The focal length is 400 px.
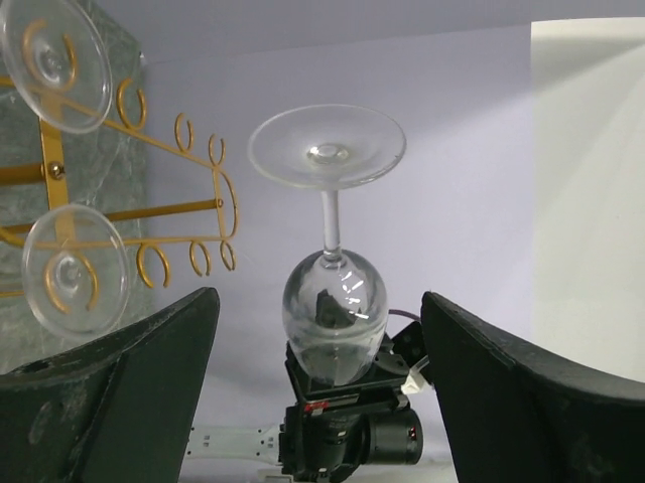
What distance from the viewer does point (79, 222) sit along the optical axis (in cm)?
20.4

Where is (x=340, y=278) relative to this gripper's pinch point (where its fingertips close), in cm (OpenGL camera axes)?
(0.9, 0.0, -7.2)

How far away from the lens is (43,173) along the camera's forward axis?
0.627 ft

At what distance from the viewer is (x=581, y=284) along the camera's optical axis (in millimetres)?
902

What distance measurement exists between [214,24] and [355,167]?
793 millimetres

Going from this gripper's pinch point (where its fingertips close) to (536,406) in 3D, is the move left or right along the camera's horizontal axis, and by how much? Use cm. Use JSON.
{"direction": "right", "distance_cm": 3.5}

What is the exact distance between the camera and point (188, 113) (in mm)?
928

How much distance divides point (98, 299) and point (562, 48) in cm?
102.6

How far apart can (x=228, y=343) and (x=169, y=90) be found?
2.024 feet

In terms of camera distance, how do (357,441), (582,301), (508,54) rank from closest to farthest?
(357,441)
(508,54)
(582,301)

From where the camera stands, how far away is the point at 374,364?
334 millimetres

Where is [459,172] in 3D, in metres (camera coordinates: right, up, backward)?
(0.303, 0.158, -0.866)

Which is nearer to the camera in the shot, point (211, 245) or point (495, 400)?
point (495, 400)

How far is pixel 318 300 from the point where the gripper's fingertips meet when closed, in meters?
0.075

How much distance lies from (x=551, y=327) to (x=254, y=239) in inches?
28.42

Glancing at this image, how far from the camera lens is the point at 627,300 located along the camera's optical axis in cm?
89.5

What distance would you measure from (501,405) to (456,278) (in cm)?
83.9

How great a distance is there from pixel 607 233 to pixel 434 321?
0.979m

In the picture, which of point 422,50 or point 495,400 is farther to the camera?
point 422,50

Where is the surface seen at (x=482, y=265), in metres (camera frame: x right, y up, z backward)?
(0.355, -0.046, -0.868)

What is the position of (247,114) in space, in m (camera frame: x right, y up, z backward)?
(-0.171, 0.301, -0.912)

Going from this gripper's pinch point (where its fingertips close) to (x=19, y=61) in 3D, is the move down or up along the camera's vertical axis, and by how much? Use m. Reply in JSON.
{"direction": "up", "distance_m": 0.101}

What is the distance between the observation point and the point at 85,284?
20.4 cm

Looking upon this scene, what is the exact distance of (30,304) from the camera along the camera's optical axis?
168 mm

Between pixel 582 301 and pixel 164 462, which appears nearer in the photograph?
pixel 164 462

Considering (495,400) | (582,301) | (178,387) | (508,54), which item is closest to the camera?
(495,400)

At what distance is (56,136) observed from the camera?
0.650 feet
